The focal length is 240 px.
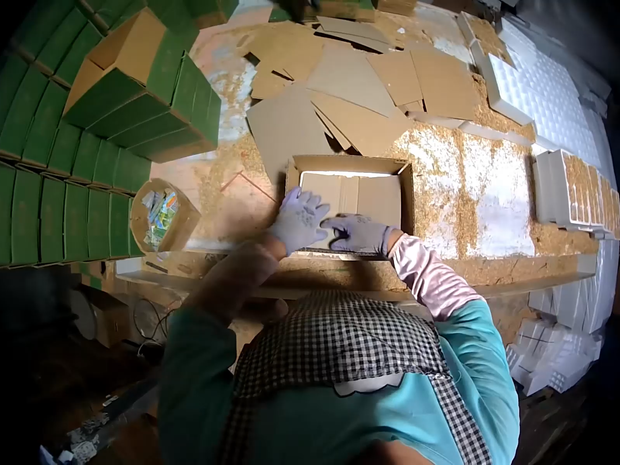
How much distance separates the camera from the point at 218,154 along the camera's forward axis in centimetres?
66.9

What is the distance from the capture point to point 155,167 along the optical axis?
69.4 centimetres

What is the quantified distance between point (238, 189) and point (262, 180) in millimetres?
78

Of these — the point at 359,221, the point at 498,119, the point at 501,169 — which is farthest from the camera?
the point at 501,169

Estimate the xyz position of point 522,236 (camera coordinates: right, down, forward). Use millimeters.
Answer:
(745, 19, 588)

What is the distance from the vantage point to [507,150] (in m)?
0.599

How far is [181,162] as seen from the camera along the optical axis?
0.683 metres

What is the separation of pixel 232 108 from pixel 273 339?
0.704m

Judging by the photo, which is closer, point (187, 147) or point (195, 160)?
point (187, 147)

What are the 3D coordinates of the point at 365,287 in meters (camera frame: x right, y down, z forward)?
(0.180, 0.179, 0.743)

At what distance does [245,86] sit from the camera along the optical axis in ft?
2.192

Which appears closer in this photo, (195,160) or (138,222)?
(138,222)

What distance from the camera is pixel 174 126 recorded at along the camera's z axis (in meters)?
0.481

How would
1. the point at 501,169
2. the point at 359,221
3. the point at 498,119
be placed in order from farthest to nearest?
the point at 501,169, the point at 498,119, the point at 359,221

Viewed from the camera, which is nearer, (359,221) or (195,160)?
(359,221)

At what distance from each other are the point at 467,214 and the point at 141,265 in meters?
1.249

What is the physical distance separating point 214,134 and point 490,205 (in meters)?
0.898

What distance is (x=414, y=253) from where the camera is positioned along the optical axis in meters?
0.365

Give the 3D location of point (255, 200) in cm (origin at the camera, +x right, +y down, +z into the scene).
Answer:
(-15.3, -8.8, 65.0)

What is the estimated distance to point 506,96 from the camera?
18.23 inches

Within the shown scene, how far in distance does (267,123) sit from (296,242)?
0.384m

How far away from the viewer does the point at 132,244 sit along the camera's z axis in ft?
2.008

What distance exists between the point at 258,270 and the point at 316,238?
0.139m
